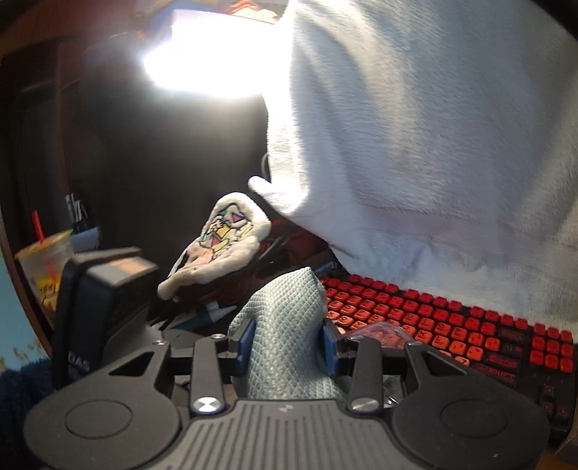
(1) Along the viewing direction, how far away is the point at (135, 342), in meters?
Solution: 0.149 m.
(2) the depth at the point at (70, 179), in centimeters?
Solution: 111.0 cm.
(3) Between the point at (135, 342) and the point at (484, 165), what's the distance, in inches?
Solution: 13.4 in.
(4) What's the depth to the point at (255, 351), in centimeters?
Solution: 10.7 cm.
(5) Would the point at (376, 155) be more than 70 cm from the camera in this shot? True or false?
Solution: False.
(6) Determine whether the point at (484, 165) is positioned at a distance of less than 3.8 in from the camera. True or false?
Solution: False.
